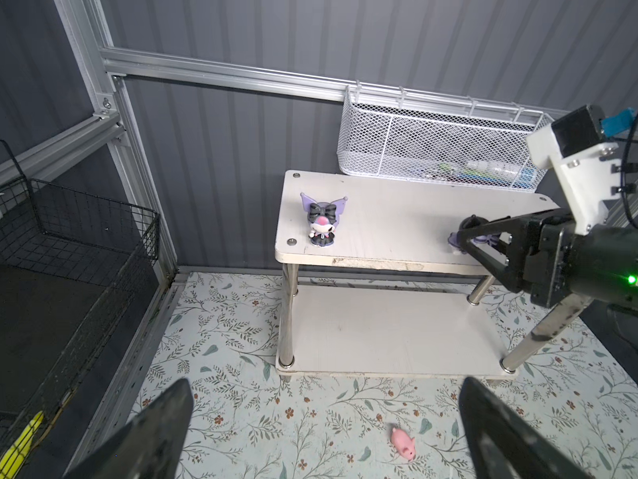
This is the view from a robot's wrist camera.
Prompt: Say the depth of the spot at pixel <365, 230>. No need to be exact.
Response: Approx. 14 in.

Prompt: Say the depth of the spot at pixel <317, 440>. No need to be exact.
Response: Approx. 19 in.

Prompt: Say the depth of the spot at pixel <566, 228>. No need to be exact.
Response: Approx. 8 in.

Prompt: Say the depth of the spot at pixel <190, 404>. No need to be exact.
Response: Approx. 4 in.

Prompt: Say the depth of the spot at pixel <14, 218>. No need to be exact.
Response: Approx. 13 in.

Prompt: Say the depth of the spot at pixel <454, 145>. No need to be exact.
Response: Approx. 18 in.

